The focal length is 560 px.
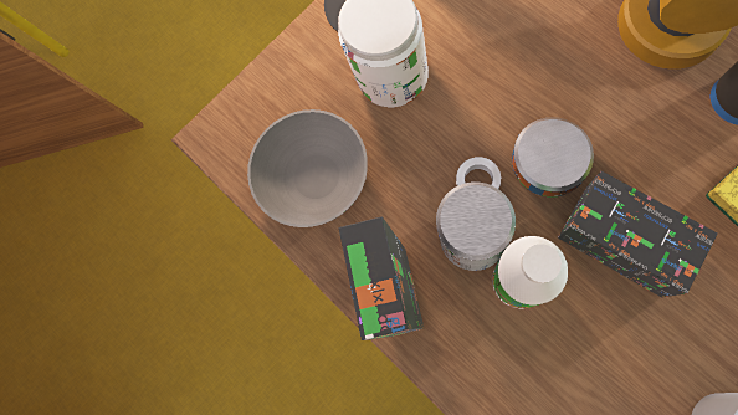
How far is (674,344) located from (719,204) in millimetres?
156

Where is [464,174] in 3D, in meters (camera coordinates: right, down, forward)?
(0.107, -0.037, 0.622)

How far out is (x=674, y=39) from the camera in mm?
599

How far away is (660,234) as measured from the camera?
525mm

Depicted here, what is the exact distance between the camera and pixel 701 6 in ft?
1.692

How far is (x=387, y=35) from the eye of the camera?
546 millimetres

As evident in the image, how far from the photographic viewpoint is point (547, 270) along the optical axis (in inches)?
17.21

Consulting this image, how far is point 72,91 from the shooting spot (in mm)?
1294

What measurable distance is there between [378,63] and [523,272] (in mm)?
254

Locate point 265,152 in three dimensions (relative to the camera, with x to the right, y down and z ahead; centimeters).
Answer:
(-11.8, -6.5, 65.3)

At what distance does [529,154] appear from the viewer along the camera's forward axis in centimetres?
59.9

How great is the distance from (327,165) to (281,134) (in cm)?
6.4

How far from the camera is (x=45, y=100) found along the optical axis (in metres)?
1.305

